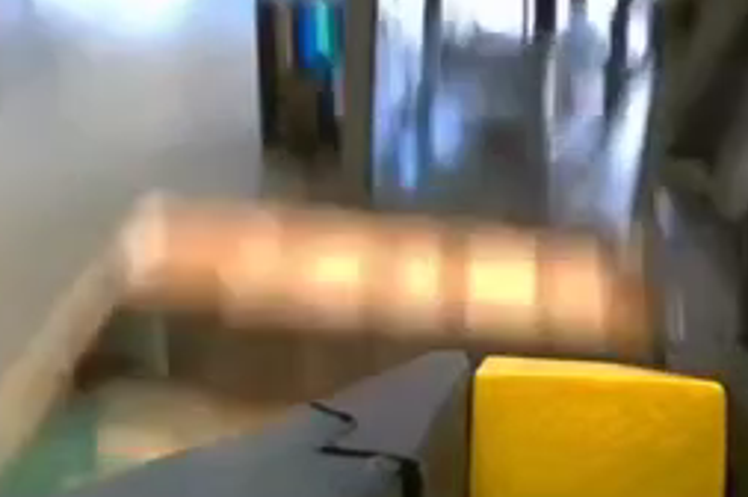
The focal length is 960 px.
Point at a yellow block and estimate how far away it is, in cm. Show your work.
Position in the image: (598, 433)
Edges: (472, 440), (725, 455)
Span in the image = sqrt((725 - 472)^2 + (455 - 440)^2) = 253 px
Actual span ≈ 2.1 cm
Depth = focal length * actual span / span in the image = 960 * 2.1 / 253 = 8.0 cm
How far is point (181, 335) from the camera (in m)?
0.533
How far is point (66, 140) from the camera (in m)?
2.694
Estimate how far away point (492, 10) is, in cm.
312.5
